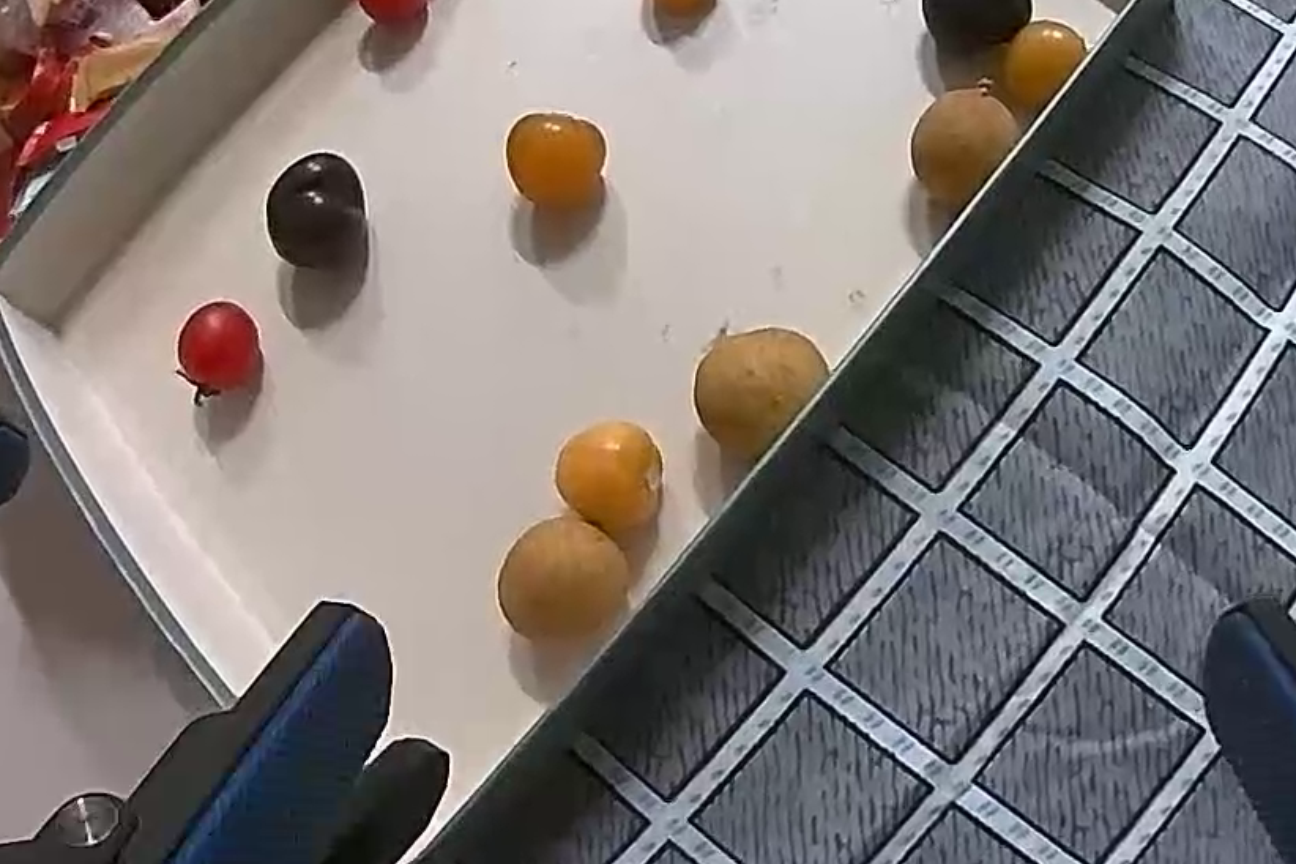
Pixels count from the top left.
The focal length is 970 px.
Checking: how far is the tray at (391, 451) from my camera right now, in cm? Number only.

20.8

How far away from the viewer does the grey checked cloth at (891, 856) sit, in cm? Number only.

17.1

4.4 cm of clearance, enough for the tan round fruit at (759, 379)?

Yep

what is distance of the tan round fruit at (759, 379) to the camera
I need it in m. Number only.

0.189

